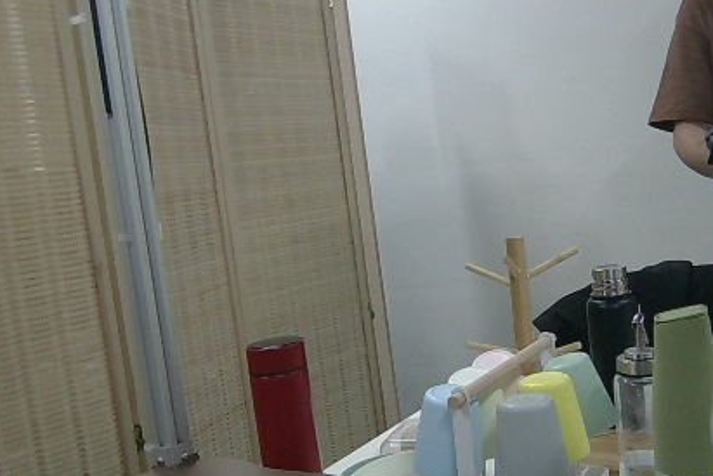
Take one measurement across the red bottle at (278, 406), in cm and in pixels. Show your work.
True span ~ 5.8 cm
Edge pixels: (255, 410), (310, 402)
Span in pixels = sqrt((310 - 255)**2 + (410 - 402)**2) = 56 px
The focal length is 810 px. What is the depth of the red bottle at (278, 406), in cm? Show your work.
Depth = focal length * true span / span in pixels = 810 * 5.8 / 56 = 83.9 cm
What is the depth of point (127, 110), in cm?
82.5
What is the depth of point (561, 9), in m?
2.552
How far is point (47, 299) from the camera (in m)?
1.271
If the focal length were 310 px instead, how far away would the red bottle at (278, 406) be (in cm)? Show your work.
Depth = focal length * true span / span in pixels = 310 * 5.8 / 56 = 32.1 cm
